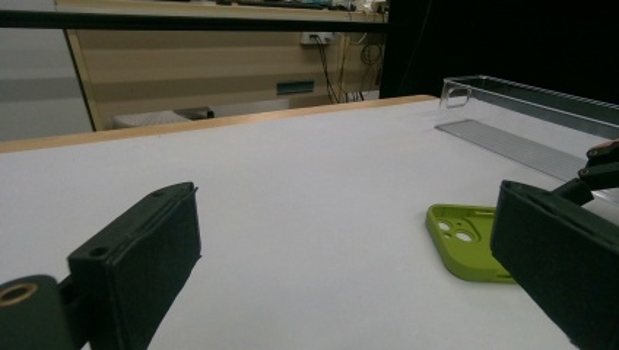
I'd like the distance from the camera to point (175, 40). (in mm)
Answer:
1280 millimeters from the camera.
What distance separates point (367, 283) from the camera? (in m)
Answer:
About 0.206 meters from the camera.
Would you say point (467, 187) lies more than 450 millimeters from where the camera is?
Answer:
nope
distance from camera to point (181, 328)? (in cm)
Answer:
Close to 17.1 centimeters.
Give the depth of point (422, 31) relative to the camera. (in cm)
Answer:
Roughly 143.9 centimeters from the viewpoint.
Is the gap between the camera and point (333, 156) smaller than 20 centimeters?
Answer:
nope
